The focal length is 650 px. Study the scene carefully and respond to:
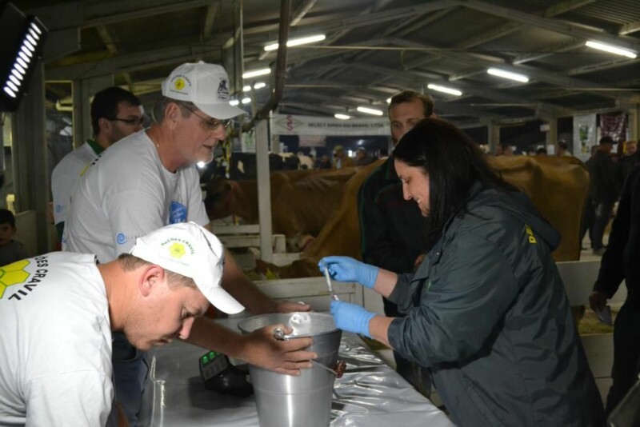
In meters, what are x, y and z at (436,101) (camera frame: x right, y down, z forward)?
(3.91, -3.75, 21.88)

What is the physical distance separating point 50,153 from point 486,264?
8.18 meters

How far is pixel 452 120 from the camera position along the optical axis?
987 inches

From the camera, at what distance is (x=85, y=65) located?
9508mm

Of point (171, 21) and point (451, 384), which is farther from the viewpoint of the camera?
point (171, 21)

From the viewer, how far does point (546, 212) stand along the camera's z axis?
818cm

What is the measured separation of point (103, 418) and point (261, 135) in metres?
4.80

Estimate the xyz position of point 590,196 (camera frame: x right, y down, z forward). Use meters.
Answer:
(4.89, -0.31, 11.76)

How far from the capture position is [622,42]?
12000mm

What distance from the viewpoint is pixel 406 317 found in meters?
1.86

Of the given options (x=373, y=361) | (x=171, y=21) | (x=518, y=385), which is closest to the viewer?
(x=518, y=385)

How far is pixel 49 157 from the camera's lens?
856cm

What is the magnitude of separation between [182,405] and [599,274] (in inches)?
89.6

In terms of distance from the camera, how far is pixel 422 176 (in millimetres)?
1897

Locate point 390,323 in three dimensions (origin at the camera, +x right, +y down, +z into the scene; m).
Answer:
(0.21, 0.32, 1.90)

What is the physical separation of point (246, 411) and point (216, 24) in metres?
9.41

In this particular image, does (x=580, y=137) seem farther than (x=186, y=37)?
Yes

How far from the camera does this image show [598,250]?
10891 millimetres

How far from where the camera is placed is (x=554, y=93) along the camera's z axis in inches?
708

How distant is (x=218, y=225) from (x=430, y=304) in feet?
22.5

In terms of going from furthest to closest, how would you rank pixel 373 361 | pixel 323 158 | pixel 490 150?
pixel 490 150 > pixel 323 158 > pixel 373 361

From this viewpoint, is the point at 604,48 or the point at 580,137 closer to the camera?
the point at 604,48

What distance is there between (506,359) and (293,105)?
2473cm
